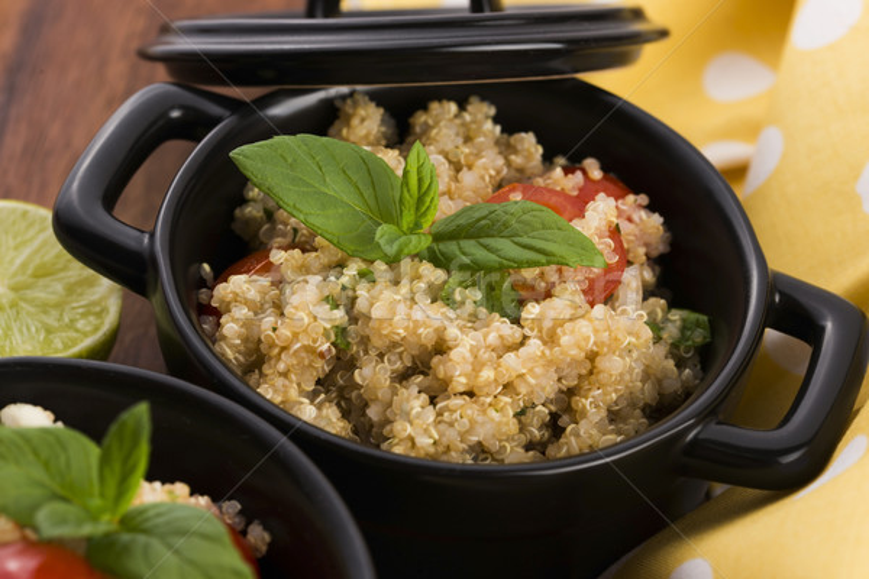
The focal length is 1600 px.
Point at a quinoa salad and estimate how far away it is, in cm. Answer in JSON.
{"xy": [451, 324], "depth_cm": 27.2}
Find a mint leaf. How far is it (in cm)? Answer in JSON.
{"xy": [509, 239], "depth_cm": 27.9}
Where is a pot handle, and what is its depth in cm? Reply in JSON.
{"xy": [808, 406], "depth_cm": 27.4}
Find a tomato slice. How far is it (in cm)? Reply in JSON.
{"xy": [569, 213], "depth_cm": 29.9}
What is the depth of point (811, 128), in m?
0.341
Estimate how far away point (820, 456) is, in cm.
27.5
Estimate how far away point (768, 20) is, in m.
0.381
